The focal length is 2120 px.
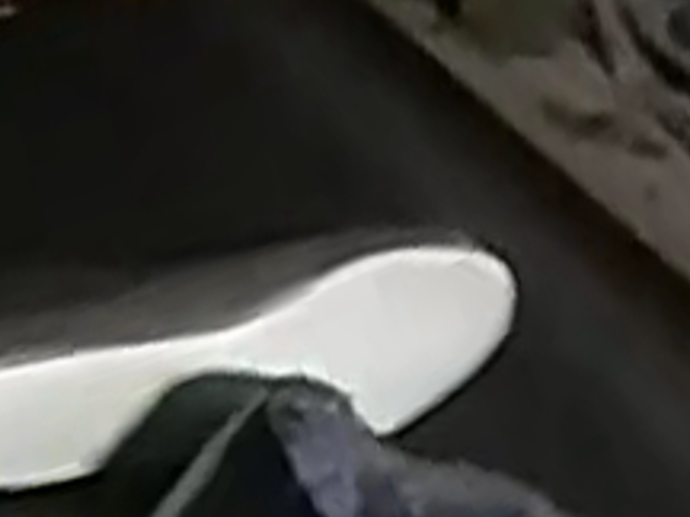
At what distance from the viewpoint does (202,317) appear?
938mm

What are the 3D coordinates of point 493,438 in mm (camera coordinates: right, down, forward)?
(72, 89, 1056)

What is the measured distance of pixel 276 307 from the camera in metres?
0.937

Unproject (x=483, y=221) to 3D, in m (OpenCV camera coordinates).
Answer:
(0.080, -0.021, 1.244)

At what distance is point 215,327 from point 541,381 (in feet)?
0.564

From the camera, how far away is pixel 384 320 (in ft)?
3.137

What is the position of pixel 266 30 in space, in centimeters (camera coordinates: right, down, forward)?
(-3.9, -11.4, 105.8)

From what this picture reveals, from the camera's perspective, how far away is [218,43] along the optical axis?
1066 mm

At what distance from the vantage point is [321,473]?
0.869m

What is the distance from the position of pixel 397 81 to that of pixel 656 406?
0.242m

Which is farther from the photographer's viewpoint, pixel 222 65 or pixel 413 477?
pixel 222 65

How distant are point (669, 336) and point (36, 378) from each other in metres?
0.279

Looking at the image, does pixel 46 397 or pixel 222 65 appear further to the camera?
pixel 222 65

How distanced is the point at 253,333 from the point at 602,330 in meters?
0.165

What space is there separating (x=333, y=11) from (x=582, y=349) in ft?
0.713

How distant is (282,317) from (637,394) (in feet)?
0.568

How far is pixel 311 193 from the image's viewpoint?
1220mm

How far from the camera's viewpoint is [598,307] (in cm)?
97.6

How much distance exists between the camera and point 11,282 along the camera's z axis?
1.019 m

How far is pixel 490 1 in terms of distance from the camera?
51.81 inches
